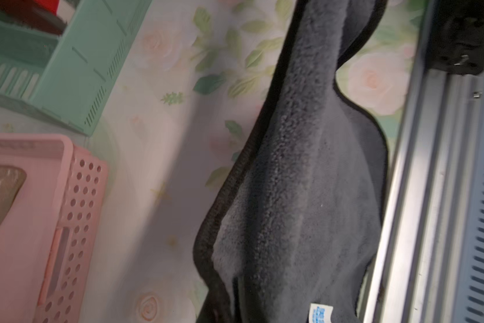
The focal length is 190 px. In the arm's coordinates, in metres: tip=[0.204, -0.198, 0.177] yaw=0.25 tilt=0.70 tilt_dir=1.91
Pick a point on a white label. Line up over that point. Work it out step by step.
White label: at (323, 314)
Going straight down, the gripper lands at: (233, 275)
Offset right in the picture ≈ 0.081 m
Offset up in the picture ≈ -0.066 m
Picture right, in the arm's axes = (cos(yaw), sin(yaw)) = (cos(0.25), sin(0.25)) = (0.969, 0.247)
Picture up, in the arm's axes = (-sin(yaw), cos(yaw)) = (-0.247, 0.969)
Move = offset right × picture right + offset up × picture up = 0.081 × (0.969, 0.247) + (-0.066) × (-0.247, 0.969) = (0.095, -0.044) m
Target = tip + move = (0.204, -0.198) + (0.095, -0.044) = (0.299, -0.242) m
Length of the move = √(0.095² + (-0.044)²) = 0.105 m
Lined up before moving (within 0.02 m)? 0.105 ≥ 0.02, so no
